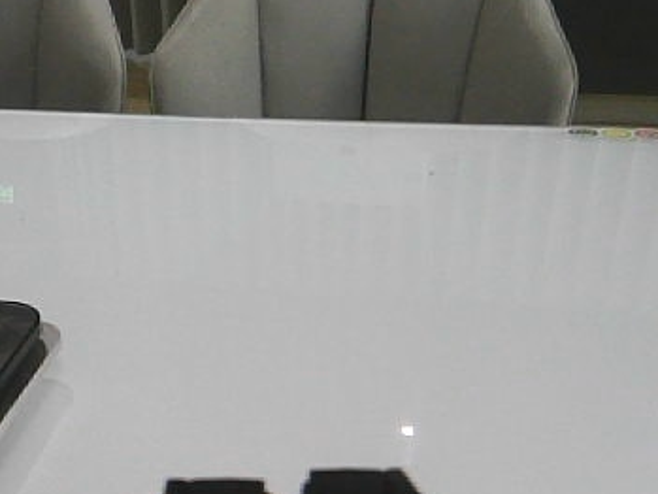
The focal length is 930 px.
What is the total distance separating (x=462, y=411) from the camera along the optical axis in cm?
44.9

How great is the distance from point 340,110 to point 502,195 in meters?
0.48

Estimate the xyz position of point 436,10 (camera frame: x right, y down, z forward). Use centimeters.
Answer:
(12.3, -27.3, 110.4)

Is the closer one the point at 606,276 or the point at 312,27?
the point at 606,276

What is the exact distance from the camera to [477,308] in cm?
54.5

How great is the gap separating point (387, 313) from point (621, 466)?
163 millimetres

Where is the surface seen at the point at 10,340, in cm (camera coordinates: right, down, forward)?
(-14.9, 4.3, 42.4)

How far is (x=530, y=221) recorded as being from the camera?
663 millimetres

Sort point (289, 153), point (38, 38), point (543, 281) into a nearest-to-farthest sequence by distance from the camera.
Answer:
1. point (543, 281)
2. point (289, 153)
3. point (38, 38)

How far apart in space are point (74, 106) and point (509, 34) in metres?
0.51

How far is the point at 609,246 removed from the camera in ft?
2.05

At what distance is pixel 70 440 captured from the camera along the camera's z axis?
0.41 metres

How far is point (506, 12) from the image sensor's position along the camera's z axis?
105.1cm

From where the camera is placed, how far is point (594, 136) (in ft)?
2.73

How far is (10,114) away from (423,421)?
0.60 m

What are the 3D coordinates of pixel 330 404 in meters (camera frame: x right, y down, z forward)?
(0.001, 0.077, 0.451)

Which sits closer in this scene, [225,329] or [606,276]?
[225,329]

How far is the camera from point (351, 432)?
1.413 ft

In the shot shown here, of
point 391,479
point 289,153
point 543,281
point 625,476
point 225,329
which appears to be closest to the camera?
point 391,479

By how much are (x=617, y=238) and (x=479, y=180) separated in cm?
13.0

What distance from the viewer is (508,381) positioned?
47.5 centimetres

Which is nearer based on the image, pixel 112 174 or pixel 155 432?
pixel 155 432

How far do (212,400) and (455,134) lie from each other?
1.488 feet
